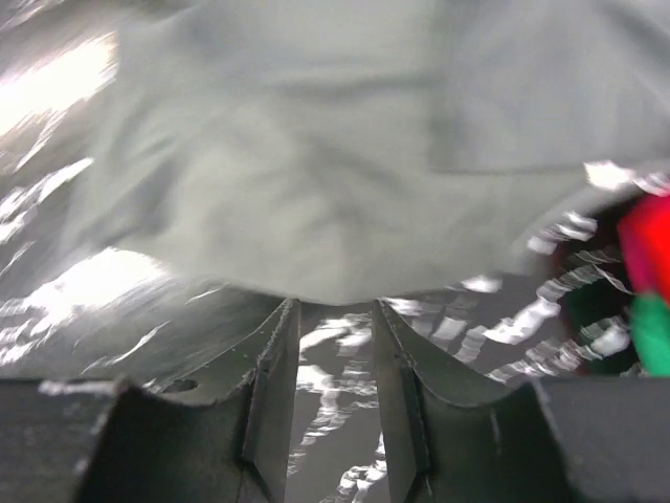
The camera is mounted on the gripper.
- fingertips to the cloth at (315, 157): 12.9 centimetres
